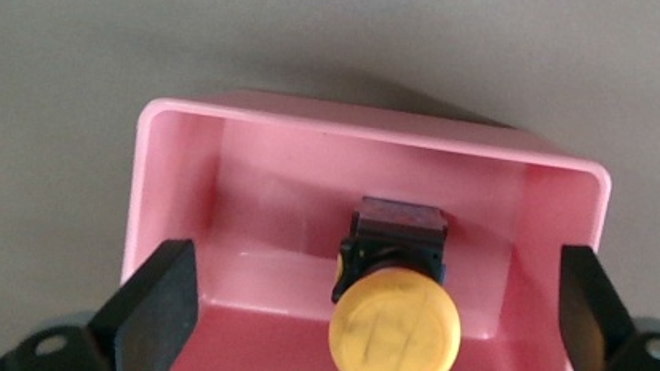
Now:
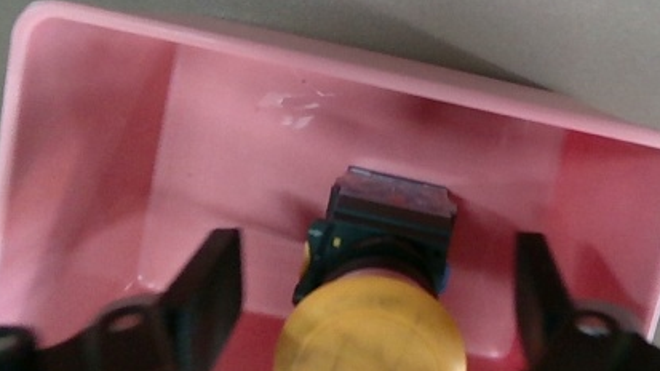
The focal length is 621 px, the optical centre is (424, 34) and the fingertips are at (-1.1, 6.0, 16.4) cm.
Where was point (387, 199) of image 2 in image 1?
[395, 219]
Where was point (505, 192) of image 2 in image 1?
[482, 208]
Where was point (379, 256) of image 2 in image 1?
[394, 260]
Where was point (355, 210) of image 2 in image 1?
[372, 229]
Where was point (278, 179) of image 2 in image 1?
[310, 211]
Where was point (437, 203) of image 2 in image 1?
[432, 220]
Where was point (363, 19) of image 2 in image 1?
[365, 81]
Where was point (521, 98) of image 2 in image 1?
[488, 139]
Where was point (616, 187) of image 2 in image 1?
[560, 201]
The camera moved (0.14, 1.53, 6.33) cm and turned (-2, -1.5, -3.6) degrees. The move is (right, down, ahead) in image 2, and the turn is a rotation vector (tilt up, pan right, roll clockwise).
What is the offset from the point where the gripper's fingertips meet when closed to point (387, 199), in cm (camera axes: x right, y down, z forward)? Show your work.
Same point in image 1: (395, 219)
Lens distortion: small
Without the rotation = (395, 219) rotated by (2, 1.5, 3.6) degrees = (401, 194)
Shift in x = 401 - 387 = 14 px
Pixels from centre = 401 - 424 = -23 px
Depth = (focal length * move right - pixels from centre * move ahead) / shift = (621 * 0.14 - (-23) * 6.33) / 14 = (86.94 - (-145.59)) / 14 = 232.53 / 14 = 16.6 cm
Right of the camera = (x - centre x) * depth / focal length = (387 - 424) * 16.6 / 621 = -1.0 cm
Down from the camera = (y - centre y) * depth / focal length = (199 - 34) * 16.6 / 621 = 4.4 cm
From the fingertips = (right, down, depth) - fingertips = (-1.0, 4.4, 16.6) - (-1.1, 6.0, 16.4) = (0.1, -1.6, 0.2) cm
Between the fingers? maybe
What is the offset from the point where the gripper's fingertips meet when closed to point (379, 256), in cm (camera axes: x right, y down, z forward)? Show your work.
Same point in image 1: (394, 260)
Lens distortion: small
Without the rotation = (394, 260) rotated by (2, 1.5, 3.6) degrees = (397, 234)
Shift in y = 234 - 256 = -22 px
Pixels from centre = 234 - 34 = 200 px
Depth = (focal length * move down - pixels from centre * move ahead) / shift = (621 * 1.53 - 200 * 6.33) / (-22) = (950.13 - 1266) / (-22) = -315.87 / (-22) = 14.4 cm
Right of the camera = (x - centre x) * depth / focal length = (379 - 424) * 14.4 / 621 = -1.0 cm
Down from the camera = (y - centre y) * depth / focal length = (256 - 34) * 14.4 / 621 = 5.1 cm
From the fingertips = (right, down, depth) - fingertips = (-1.0, 5.1, 14.4) - (-1.1, 6.0, 16.4) = (0.1, -0.9, -2.0) cm
Between the fingers? yes
